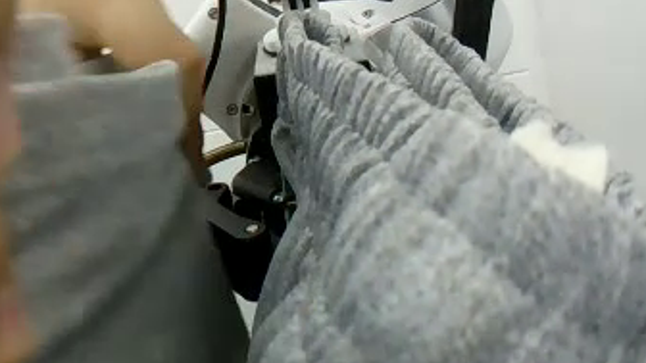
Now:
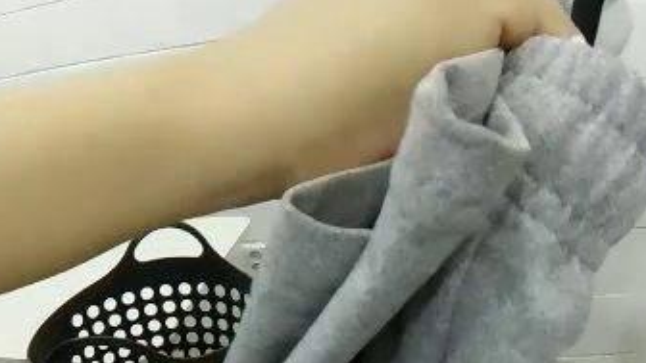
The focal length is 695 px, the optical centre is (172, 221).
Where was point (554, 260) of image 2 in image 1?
moved
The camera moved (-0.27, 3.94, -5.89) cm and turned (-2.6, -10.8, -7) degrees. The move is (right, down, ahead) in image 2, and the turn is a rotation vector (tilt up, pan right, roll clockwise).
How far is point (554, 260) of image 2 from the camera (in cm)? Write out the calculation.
In image 1: it moved, so can't triangulate
Depth by eye ≈ 12.3 cm
